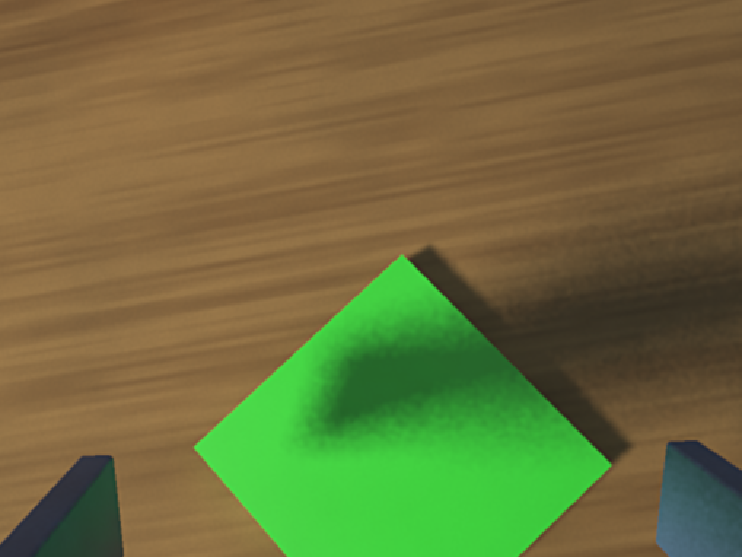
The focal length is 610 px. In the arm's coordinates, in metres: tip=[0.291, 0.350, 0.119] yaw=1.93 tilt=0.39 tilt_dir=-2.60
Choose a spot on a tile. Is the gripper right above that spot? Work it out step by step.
Tile: at (400, 462)
Going straight down, the gripper lands at: (387, 481)
Gap right in the image ≈ 0.003 m
Gap up in the image ≈ 0.004 m
Image right, in the arm's axes = (cos(yaw), sin(yaw)) = (cos(1.93), sin(1.93)) = (-0.352, 0.936)
Image up, in the arm's axes = (-sin(yaw), cos(yaw)) = (-0.936, -0.352)
Move = gap right · image right + gap up · image up = 0.003 · (-0.352, 0.936) + 0.004 · (-0.936, -0.352) = (-0.005, 0.001) m
Goal = tip + move = (0.291, 0.350) + (-0.005, 0.001) = (0.286, 0.351) m
Distance to move = √((-0.005)² + 0.001²) = 0.005 m
Lined up (within 0.02 m)? 0.005 < 0.02, so yes
